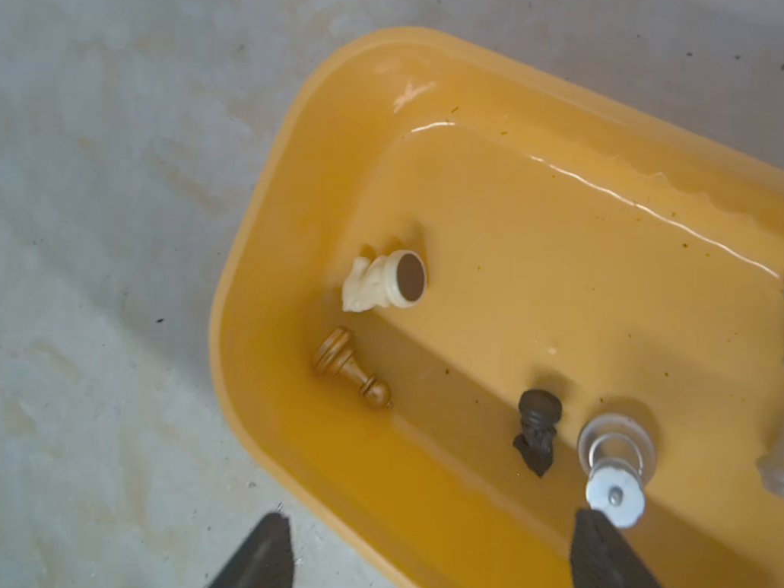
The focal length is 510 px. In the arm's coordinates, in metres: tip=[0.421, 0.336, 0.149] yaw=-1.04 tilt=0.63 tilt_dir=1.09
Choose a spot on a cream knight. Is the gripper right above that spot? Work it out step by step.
Cream knight: at (382, 282)
Going straight down, the gripper lands at: (549, 368)
Error right in the image: about -0.070 m
Error up in the image: about 0.033 m
Image right, in the arm's axes = (cos(yaw), sin(yaw)) = (cos(-1.04), sin(-1.04)) = (0.506, -0.862)
Image up, in the arm's axes = (-sin(yaw), cos(yaw)) = (0.862, 0.506)
Move = error right * image right + error up * image up = -0.070 * (0.506, -0.862) + 0.033 * (0.862, 0.506) = (-0.007, 0.077) m
New position = tip + move = (0.421, 0.336) + (-0.007, 0.077) = (0.414, 0.413) m
Length of the move = sqrt((-0.007)^2 + 0.077^2) = 0.077 m
Lined up (within 0.02 m)? 0.077 >= 0.02, so no
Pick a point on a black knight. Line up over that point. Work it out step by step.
Black knight: at (538, 430)
Going straight down, the gripper lands at: (549, 368)
Error right in the image: about -0.003 m
Error up in the image: about -0.021 m
Image right, in the arm's axes = (cos(yaw), sin(yaw)) = (cos(-1.04), sin(-1.04)) = (0.506, -0.862)
Image up, in the arm's axes = (-sin(yaw), cos(yaw)) = (0.862, 0.506)
Move = error right * image right + error up * image up = -0.003 * (0.506, -0.862) + (-0.021) * (0.862, 0.506) = (-0.020, -0.008) m
New position = tip + move = (0.421, 0.336) + (-0.020, -0.008) = (0.401, 0.328) m
Length of the move = sqrt((-0.020)^2 + (-0.008)^2) = 0.022 m
Lined up to begin with (within 0.02 m)? 0.022 >= 0.02, so no
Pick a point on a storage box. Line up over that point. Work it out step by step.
Storage box: at (502, 117)
Going straight down, the gripper lands at: (549, 368)
Error right in the image: about -0.020 m
Error up in the image: about 0.102 m
Image right, in the arm's axes = (cos(yaw), sin(yaw)) = (cos(-1.04), sin(-1.04)) = (0.506, -0.862)
Image up, in the arm's axes = (-sin(yaw), cos(yaw)) = (0.862, 0.506)
Move = error right * image right + error up * image up = -0.020 * (0.506, -0.862) + 0.102 * (0.862, 0.506) = (0.078, 0.069) m
New position = tip + move = (0.421, 0.336) + (0.078, 0.069) = (0.499, 0.405) m
Length of the move = sqrt(0.078^2 + 0.069^2) = 0.104 m
Lined up to begin with (within 0.02 m)? 0.104 >= 0.02, so no
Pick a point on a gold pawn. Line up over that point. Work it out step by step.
Gold pawn: at (347, 365)
Going straight down, the gripper lands at: (549, 368)
Error right in the image: about -0.093 m
Error up in the image: about -0.004 m
Image right, in the arm's axes = (cos(yaw), sin(yaw)) = (cos(-1.04), sin(-1.04)) = (0.506, -0.862)
Image up, in the arm's axes = (-sin(yaw), cos(yaw)) = (0.862, 0.506)
Move = error right * image right + error up * image up = -0.093 * (0.506, -0.862) + (-0.004) * (0.862, 0.506) = (-0.051, 0.078) m
New position = tip + move = (0.421, 0.336) + (-0.051, 0.078) = (0.370, 0.414) m
Length of the move = sqrt((-0.051)^2 + 0.078^2) = 0.093 m
Lined up to begin with (within 0.02 m)? 0.093 >= 0.02, so no
